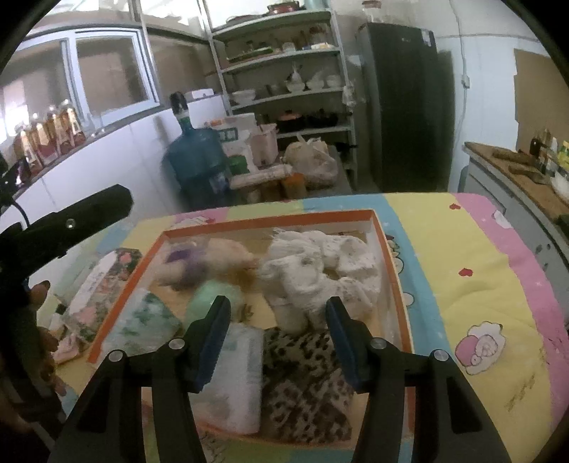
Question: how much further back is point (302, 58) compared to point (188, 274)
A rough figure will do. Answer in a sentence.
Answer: The front-to-back separation from point (188, 274) back to point (302, 58) is 1.18 meters.

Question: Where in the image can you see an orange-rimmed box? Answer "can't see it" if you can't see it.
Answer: (270, 220)

